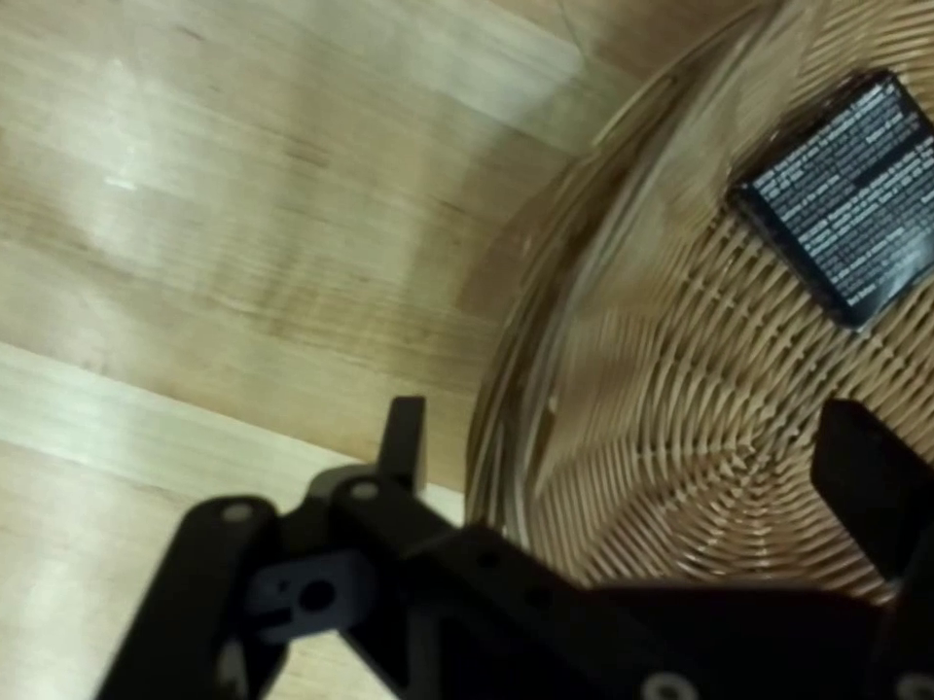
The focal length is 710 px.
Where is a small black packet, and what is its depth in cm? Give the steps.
Location: (872, 198)
Opposite edges: (804, 129), (926, 276)
Apparent span = √((926 − 804)² + (276 − 129)²) = 191 px
Physical span ≈ 5.5 cm
Depth = focal length × physical span ÷ apparent span = 710 × 5.5 ÷ 191 = 20.4 cm
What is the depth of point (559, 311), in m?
0.161
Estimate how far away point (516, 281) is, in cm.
20.9
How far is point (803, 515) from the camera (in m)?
0.234
